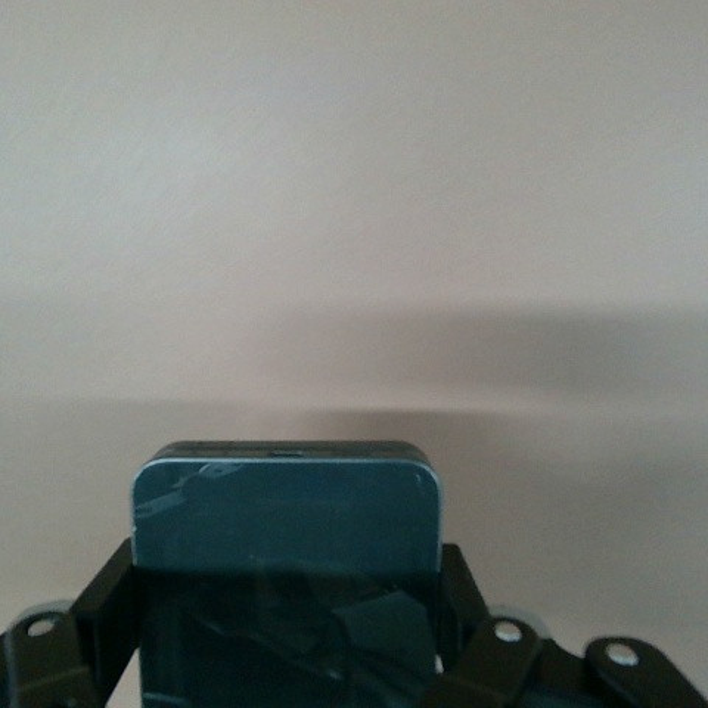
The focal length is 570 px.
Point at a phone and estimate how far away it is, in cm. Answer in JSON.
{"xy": [289, 556], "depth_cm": 13.6}
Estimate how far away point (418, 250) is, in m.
0.216
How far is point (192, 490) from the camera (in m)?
0.135
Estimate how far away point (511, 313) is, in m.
0.217
